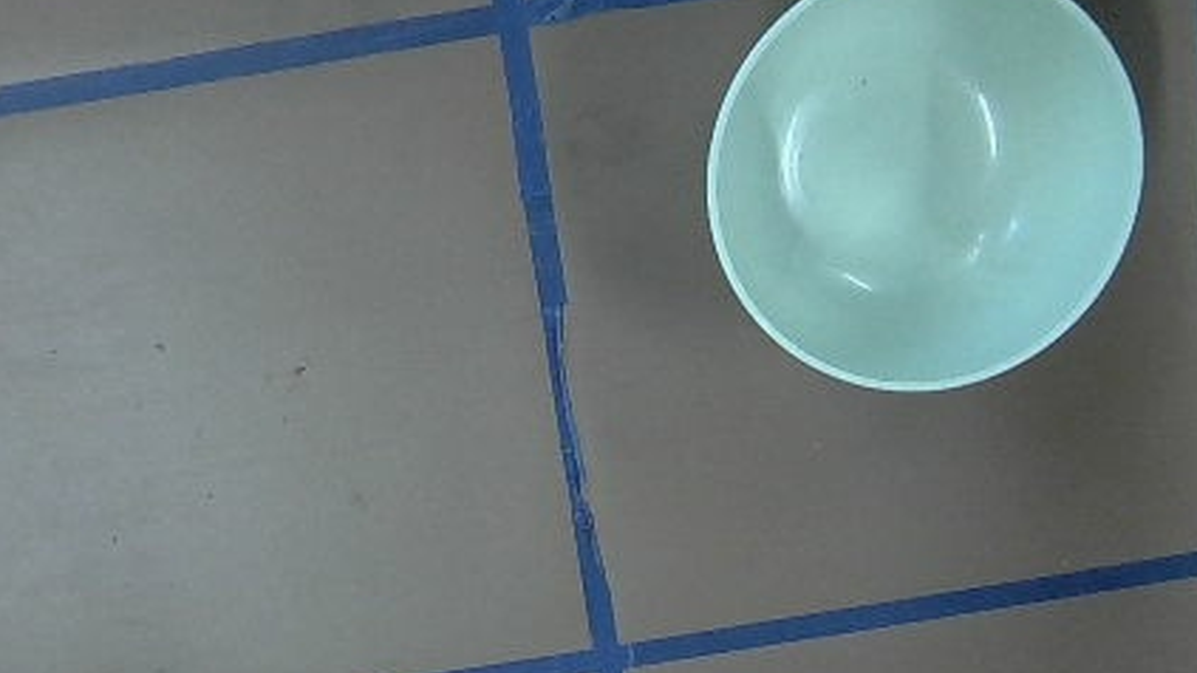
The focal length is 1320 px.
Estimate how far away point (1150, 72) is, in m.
0.456
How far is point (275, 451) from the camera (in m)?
0.478
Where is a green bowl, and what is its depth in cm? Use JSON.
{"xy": [923, 156], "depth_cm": 45.5}
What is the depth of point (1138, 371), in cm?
48.0
